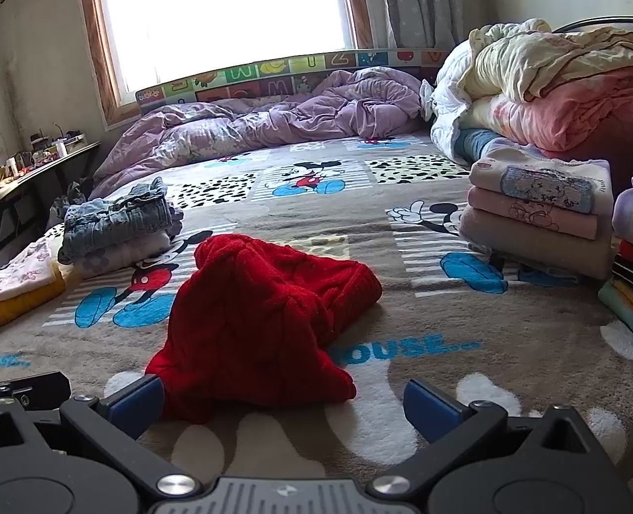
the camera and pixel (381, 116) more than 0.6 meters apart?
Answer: Yes
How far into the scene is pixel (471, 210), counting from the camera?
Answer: Roughly 0.543 meters
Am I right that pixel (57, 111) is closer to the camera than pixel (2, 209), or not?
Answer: No
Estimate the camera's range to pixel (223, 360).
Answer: Roughly 0.325 meters
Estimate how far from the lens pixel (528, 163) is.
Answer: Roughly 0.519 meters
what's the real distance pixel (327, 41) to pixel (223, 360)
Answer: Roughly 2.003 meters
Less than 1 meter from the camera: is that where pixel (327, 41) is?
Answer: No
